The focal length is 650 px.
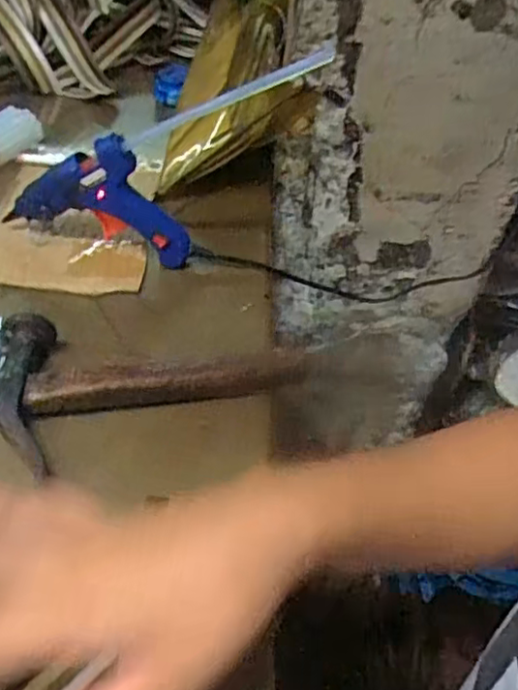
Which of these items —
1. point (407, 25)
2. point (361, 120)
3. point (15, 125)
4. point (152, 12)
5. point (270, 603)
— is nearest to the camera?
point (270, 603)

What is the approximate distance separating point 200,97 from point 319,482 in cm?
49.1

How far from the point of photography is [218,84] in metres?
0.61

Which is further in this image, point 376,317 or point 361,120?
point 376,317

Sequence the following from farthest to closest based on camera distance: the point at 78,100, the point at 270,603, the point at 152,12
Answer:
the point at 152,12 → the point at 78,100 → the point at 270,603

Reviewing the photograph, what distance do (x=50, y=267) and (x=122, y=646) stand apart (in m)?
0.32

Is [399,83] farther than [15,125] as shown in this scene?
No

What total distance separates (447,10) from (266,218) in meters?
0.22

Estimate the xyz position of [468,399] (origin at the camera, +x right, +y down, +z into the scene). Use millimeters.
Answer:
(240, 62, 757)

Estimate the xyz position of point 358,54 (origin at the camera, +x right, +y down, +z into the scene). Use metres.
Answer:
(0.073, -0.212, 0.465)

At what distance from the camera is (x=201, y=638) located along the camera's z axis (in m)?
0.23

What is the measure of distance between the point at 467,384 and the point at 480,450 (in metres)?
0.43

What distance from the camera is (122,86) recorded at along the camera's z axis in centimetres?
81.4

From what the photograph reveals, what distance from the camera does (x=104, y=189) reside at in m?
0.45

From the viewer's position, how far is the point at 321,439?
773mm

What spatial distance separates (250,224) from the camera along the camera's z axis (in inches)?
22.79

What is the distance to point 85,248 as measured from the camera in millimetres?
510

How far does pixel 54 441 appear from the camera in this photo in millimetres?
436

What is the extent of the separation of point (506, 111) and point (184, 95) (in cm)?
34.0

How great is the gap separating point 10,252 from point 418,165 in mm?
330

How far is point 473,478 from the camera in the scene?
1.064ft

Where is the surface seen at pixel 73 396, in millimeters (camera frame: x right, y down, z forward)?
(-108, 30, 374)

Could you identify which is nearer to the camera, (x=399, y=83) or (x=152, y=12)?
(x=399, y=83)
